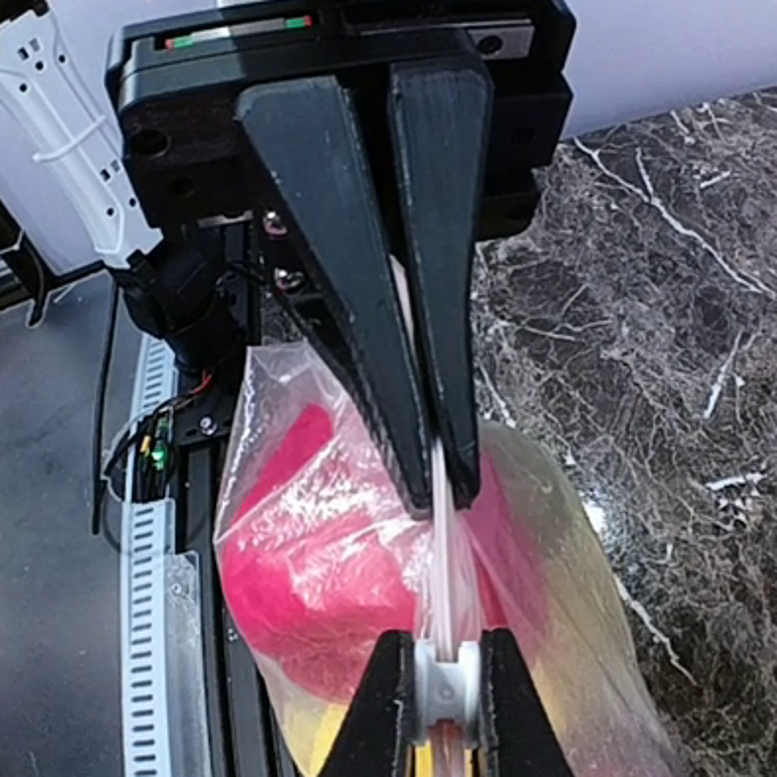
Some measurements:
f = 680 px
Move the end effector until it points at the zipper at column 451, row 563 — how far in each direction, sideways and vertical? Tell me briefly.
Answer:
0.1 cm to the right and 0.7 cm up, roughly.
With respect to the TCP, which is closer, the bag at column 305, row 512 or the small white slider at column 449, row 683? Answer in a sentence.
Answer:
It's the small white slider.
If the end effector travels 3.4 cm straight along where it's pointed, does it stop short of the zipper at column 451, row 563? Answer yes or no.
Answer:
no
